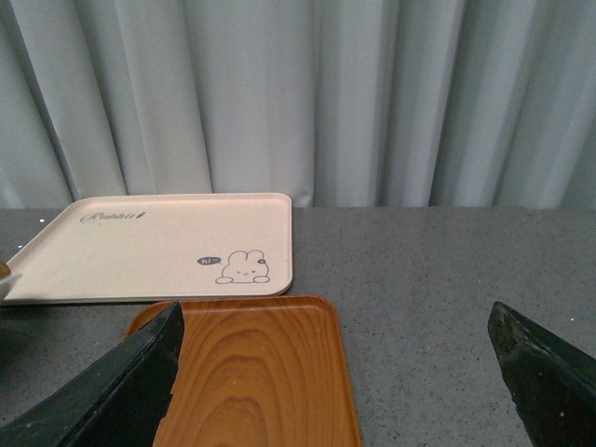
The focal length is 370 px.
Before approaching the wood-grain tray at (264, 381), the arm must first move 4.1cm left and 22.7cm down.
Counting only the direction the gripper points, the wood-grain tray at (264, 381) is ahead of the jaw tips by 15.1cm.
